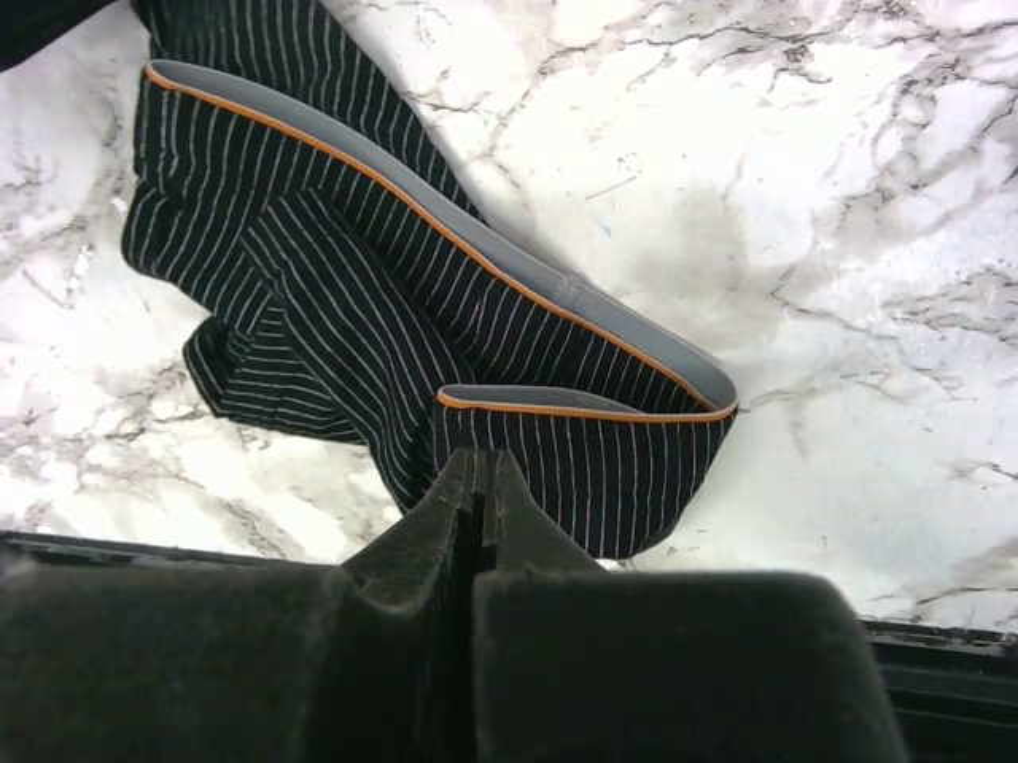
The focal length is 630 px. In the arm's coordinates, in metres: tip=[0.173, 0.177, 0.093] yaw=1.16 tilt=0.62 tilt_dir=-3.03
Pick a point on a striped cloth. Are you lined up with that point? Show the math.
Striped cloth: at (358, 321)
Where the gripper would land if it went straight down: (540, 409)
Offset right in the image ~ -0.059 m
Offset up in the image ~ 0.023 m
Image right, in the arm's axes = (cos(yaw), sin(yaw)) = (cos(1.16), sin(1.16)) = (0.399, 0.917)
Image up, in the arm's axes = (-sin(yaw), cos(yaw)) = (-0.917, 0.399)
Move = offset right * image right + offset up * image up = -0.059 * (0.399, 0.917) + 0.023 * (-0.917, 0.399) = (-0.045, -0.045) m
New position = tip + move = (0.173, 0.177) + (-0.045, -0.045) = (0.128, 0.132) m
Distance to move = sqrt((-0.045)**2 + (-0.045)**2) = 0.064 m
Lined up (within 0.02 m)? 0.064 >= 0.02, so no
